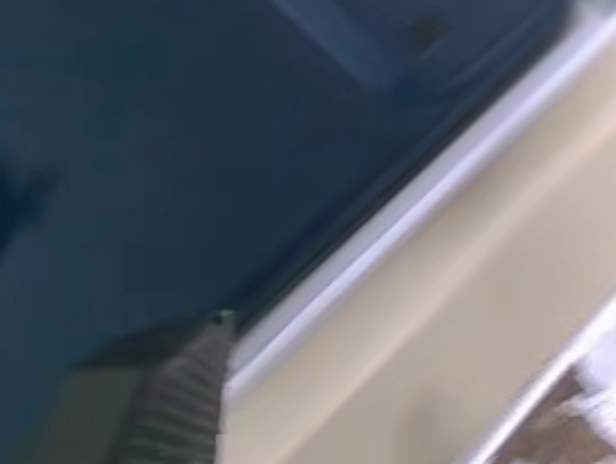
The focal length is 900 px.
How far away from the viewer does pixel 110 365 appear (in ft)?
0.276

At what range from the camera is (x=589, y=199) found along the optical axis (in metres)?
0.181

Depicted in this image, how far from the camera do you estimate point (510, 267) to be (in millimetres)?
176

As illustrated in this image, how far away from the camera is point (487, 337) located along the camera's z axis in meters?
0.172

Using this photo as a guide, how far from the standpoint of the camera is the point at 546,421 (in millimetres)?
174

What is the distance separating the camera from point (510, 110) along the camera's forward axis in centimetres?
17.7

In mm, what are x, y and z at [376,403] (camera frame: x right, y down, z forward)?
(13, 33, 168)

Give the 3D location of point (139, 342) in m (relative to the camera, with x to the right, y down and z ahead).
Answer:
(-0.017, 0.011, 0.094)

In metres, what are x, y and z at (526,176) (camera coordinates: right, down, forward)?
(0.045, -0.011, 0.182)

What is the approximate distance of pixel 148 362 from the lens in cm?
8.3

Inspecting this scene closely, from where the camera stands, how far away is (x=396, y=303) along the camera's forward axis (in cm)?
17.4

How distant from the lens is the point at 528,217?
0.589ft
